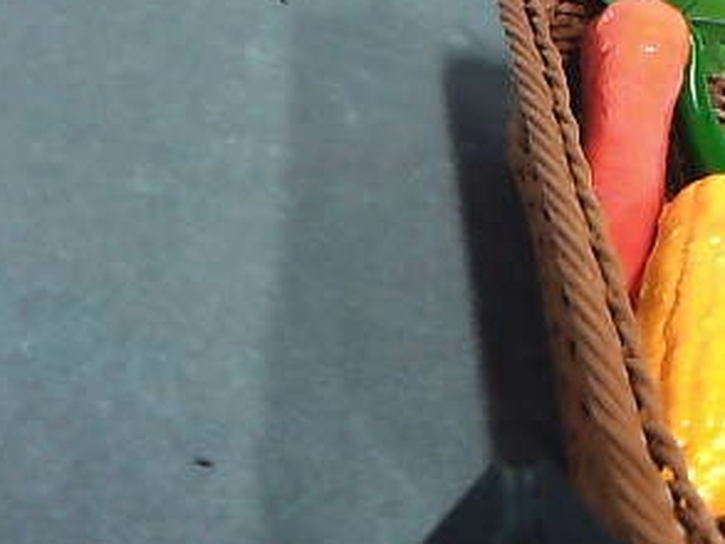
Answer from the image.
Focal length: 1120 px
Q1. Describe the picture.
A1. A brown woven basket holding shiny toy vegetables, including orange-red, yellow and green ones, sits at the right on a plain grey surface.

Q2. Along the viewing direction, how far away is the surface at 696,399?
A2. roughly 10.6 inches

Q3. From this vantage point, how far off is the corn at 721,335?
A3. roughly 11.2 inches

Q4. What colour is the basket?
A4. Brown

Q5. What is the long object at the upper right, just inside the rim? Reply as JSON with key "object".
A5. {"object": "toy carrot"}

